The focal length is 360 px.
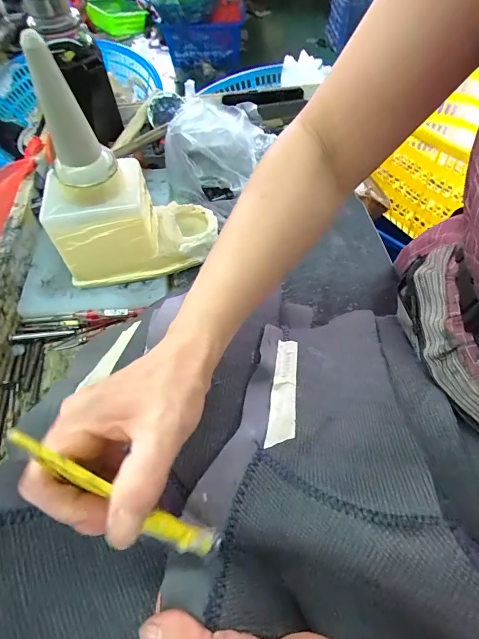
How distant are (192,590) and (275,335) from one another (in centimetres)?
21.8

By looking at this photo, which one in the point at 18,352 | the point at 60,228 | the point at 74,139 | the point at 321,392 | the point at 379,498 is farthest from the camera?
the point at 18,352

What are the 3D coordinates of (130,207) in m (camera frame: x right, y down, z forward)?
(-0.129, -0.132, 0.419)

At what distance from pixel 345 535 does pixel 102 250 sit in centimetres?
40.3

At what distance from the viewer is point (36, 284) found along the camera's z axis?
508mm

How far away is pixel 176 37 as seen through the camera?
2.296 metres

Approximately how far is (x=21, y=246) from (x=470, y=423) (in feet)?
1.957

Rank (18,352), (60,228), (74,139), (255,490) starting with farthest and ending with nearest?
(18,352), (60,228), (74,139), (255,490)

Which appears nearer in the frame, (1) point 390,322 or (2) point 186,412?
(2) point 186,412

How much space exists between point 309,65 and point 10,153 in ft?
3.052

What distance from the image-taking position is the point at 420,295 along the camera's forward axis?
34.5 centimetres

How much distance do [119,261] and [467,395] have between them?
41.4 cm

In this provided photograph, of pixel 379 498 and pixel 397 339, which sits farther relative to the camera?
pixel 397 339

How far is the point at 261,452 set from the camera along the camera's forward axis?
0.821ft

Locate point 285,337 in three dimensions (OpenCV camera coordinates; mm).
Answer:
(48, 18, 368)

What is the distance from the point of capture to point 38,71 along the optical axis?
30.9cm

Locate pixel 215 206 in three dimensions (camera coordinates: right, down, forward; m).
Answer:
(-0.039, -0.183, 0.580)

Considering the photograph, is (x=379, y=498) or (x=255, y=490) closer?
(x=379, y=498)

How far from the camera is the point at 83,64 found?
0.561 m

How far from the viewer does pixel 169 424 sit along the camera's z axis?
0.566 feet

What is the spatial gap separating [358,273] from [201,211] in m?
0.243

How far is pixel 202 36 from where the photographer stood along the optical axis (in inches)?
90.51

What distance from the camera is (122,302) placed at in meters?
0.496
